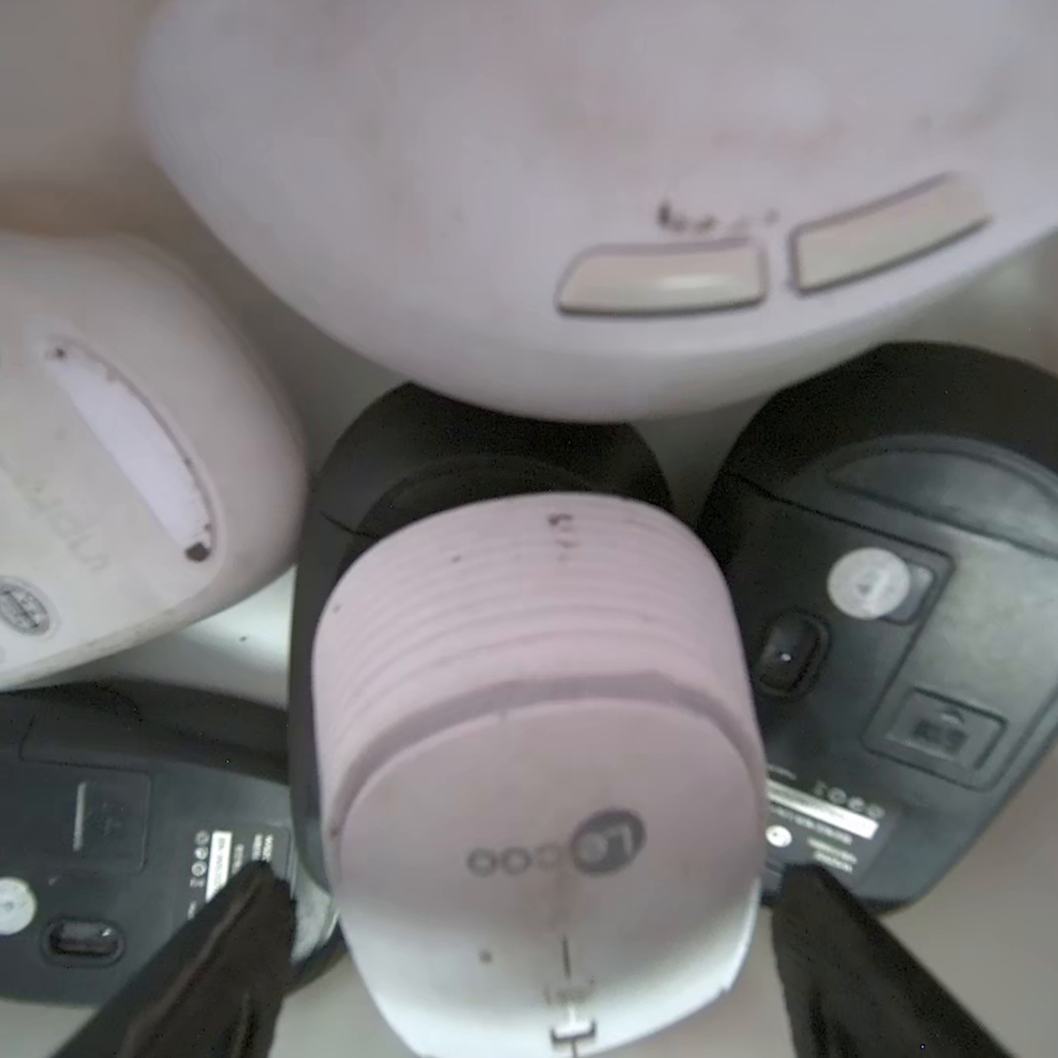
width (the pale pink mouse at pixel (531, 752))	0.053 meters
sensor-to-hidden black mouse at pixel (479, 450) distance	0.089 meters
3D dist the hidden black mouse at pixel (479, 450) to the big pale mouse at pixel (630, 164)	0.042 meters
